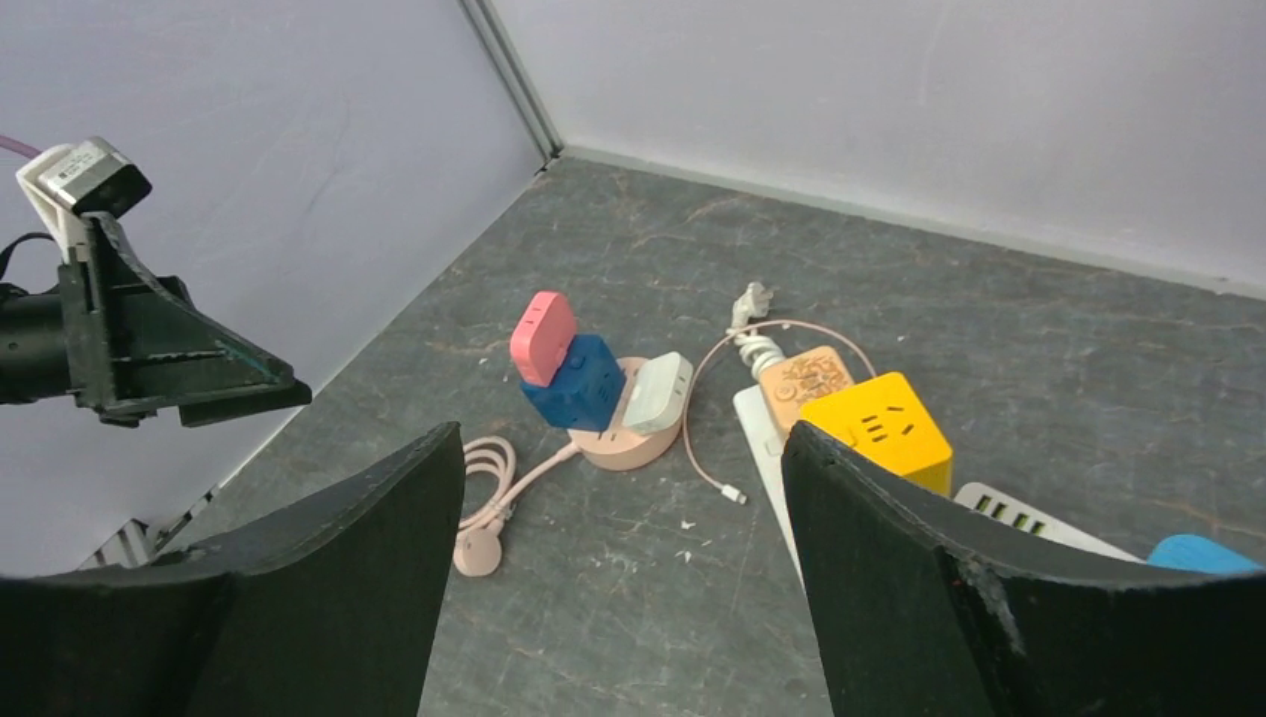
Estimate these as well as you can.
- What is the true length of the white adapter located at x=662, y=384, not its size in pixels? Answer in a sentence.
- My estimate is 7.1 cm.
- If you stretched a string from the blue cube located at x=578, y=399 straight to the pink socket located at x=542, y=335, how long would it be? Tell me briefly.
- Best guess: 6.0 cm.
- What's the distance to the blue cube located at x=578, y=399 from the camera position? Tell me briefly.
- Close to 50.8 cm.
- Estimate the distance between the camera and the pink socket. Tell me briefly.
- 48.5 cm from the camera.
